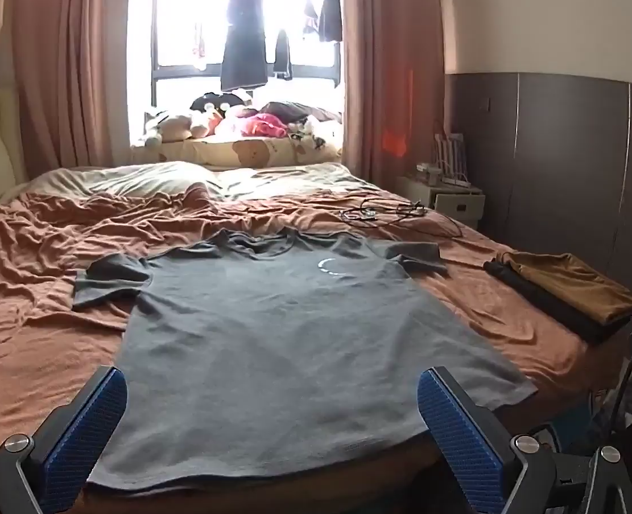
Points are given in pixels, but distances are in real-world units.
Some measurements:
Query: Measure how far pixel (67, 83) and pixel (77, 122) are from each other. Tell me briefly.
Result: Around 0.2 metres.
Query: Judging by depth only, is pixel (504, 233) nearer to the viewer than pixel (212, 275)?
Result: no
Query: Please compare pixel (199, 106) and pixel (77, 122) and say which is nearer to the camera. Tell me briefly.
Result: That would be pixel (77, 122).
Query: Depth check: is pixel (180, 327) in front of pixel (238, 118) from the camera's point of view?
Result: yes
